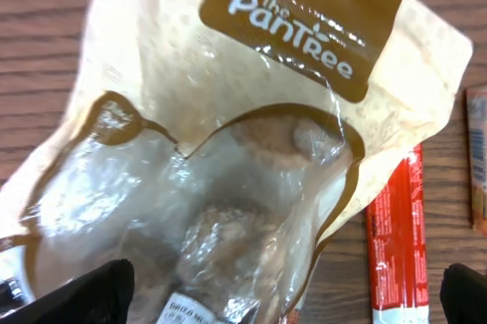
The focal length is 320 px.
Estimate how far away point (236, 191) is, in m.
0.14
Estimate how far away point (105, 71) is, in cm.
12.9
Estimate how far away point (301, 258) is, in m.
0.14
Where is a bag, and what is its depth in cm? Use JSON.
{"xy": [262, 91], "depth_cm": 12.4}
